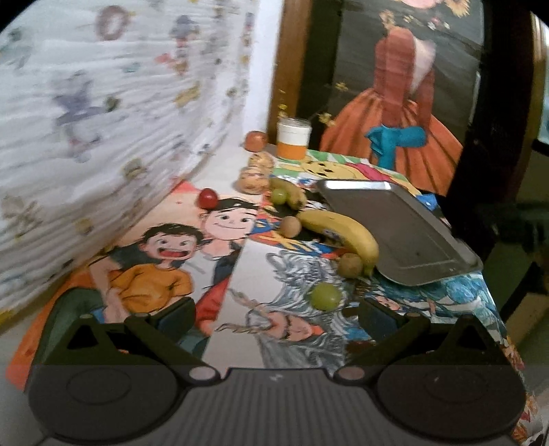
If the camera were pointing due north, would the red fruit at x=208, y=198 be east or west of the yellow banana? west
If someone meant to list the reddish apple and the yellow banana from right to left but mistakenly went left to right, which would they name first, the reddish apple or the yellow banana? the reddish apple
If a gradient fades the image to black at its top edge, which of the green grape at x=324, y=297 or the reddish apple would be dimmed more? the reddish apple
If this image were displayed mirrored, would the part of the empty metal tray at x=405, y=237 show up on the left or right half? left
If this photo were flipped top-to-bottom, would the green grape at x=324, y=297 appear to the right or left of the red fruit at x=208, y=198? right
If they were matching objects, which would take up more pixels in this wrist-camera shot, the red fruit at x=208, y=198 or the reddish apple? the red fruit
